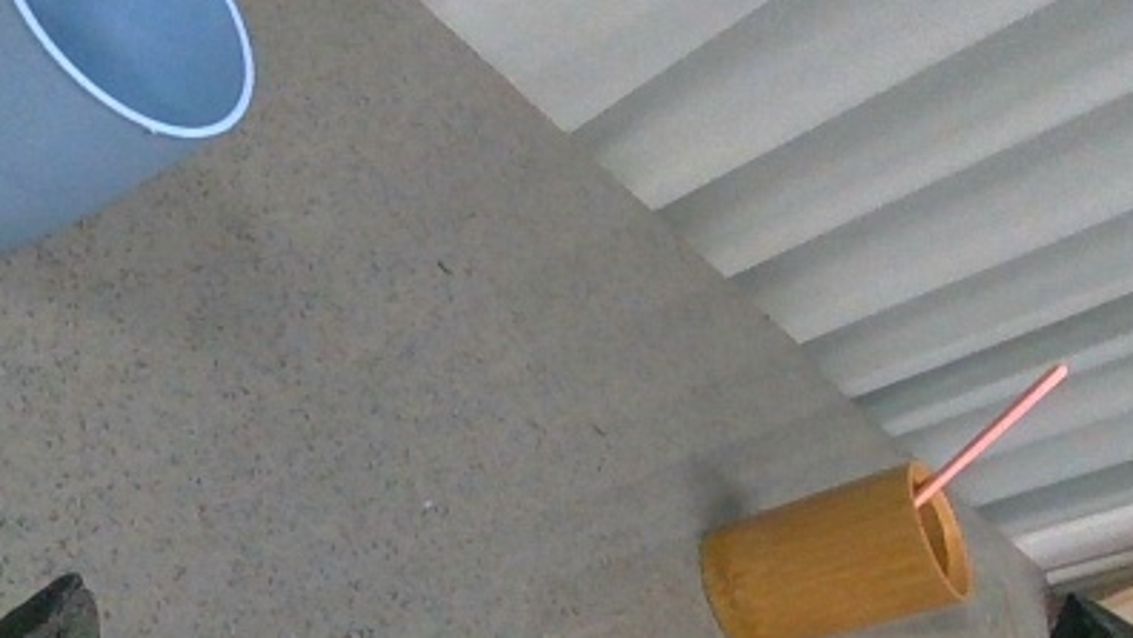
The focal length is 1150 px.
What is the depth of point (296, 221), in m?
0.48
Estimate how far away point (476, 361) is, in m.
0.55
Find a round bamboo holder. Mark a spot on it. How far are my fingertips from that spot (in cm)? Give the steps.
Where the fingertips would meet: pixel (573, 619), depth ~ 10.2 cm
Round bamboo holder: pixel (845, 559), depth ~ 60.4 cm
Ahead = object depth - fingertip depth = 60.4 - 10.2 = 50.2 cm
Right of the fingertips ~ 19.5 cm
Down from the fingertips ~ 6.0 cm
Distance = sqrt(ahead**2 + right**2 + down**2) = sqrt(50.2**2 + 19.5**2 + 6.0**2) = 54.2 cm
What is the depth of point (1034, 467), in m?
1.08
